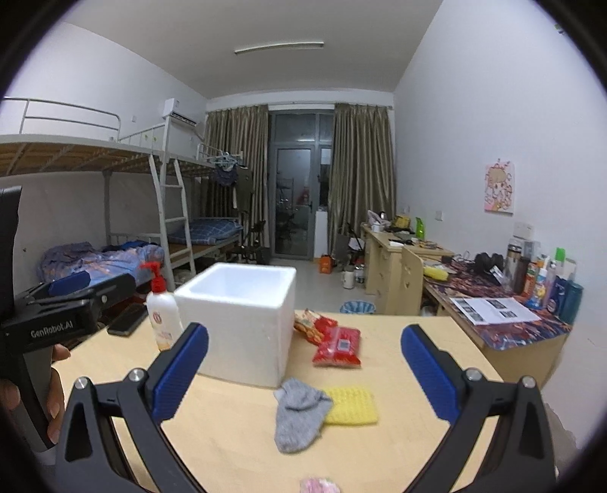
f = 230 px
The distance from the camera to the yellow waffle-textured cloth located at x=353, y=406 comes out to 0.9 feet.
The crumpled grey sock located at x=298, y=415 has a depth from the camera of 0.9 feet.
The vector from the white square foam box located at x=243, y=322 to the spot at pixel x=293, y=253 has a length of 12.3 feet.
